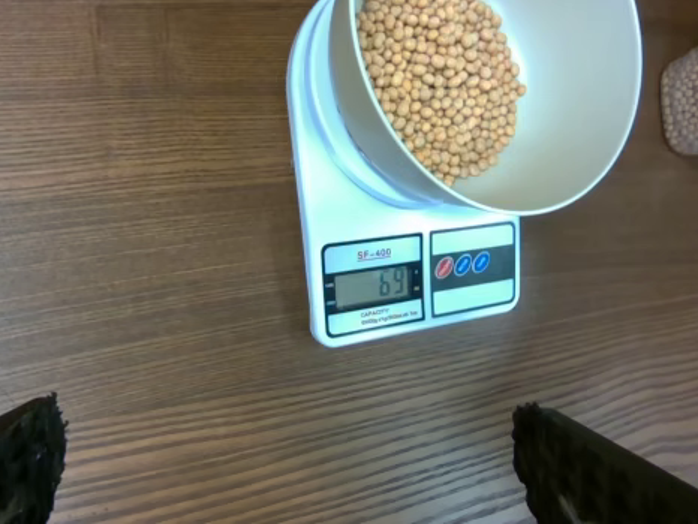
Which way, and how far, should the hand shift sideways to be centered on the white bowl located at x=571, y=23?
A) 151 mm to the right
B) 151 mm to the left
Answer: A
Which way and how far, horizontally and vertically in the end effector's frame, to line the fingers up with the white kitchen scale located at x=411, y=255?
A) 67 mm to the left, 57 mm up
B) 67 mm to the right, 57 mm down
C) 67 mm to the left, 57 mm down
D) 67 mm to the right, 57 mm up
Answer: B
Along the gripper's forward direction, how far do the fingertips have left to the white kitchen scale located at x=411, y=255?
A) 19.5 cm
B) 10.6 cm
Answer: A
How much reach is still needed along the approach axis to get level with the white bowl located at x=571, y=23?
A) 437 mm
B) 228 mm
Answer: B
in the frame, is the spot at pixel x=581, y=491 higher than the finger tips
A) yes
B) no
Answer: B
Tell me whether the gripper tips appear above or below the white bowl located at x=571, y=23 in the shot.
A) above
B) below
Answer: B
